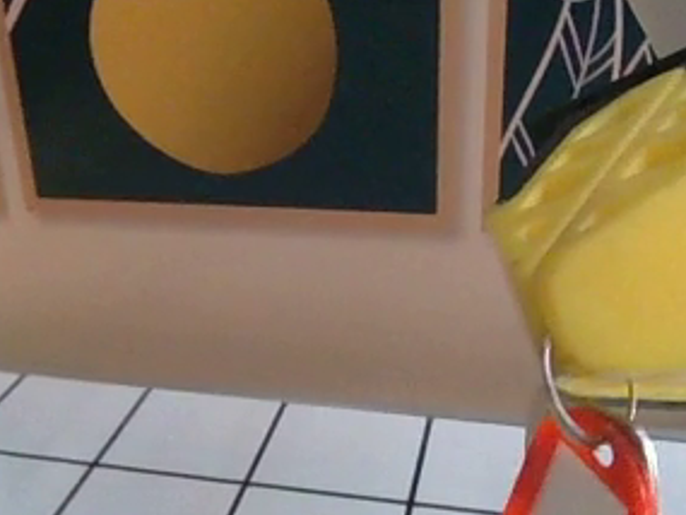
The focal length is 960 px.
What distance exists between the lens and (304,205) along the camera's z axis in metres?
0.691

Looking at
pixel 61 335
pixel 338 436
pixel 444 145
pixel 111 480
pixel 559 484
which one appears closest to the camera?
pixel 559 484

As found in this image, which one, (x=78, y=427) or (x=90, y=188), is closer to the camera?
(x=78, y=427)

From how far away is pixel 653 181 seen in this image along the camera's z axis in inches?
4.98

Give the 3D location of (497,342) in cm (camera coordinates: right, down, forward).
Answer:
(11.2, 6.3, 70.1)

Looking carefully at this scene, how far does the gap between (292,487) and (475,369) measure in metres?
0.202

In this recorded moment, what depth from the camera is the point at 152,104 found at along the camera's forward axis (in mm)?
684

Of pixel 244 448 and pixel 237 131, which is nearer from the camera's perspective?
pixel 244 448

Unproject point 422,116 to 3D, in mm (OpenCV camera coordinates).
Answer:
(53, -95, 650)

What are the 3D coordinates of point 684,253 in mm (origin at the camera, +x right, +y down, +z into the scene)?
(43, 0, 122)

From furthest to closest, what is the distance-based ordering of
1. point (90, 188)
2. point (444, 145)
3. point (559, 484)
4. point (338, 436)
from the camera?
point (90, 188)
point (444, 145)
point (338, 436)
point (559, 484)

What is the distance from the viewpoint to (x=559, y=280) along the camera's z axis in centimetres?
12.4

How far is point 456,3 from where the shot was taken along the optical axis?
617 mm

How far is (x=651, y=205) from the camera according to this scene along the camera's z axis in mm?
123

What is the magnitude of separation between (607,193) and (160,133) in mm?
590

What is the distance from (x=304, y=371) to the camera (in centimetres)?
74.1

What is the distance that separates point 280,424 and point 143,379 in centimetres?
18.9

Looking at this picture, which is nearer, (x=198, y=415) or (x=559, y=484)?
(x=559, y=484)

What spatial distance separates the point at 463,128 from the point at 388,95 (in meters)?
0.055

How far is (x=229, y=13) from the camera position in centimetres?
64.7

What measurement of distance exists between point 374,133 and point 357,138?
1.2cm

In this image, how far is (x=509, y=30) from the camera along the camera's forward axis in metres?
0.617
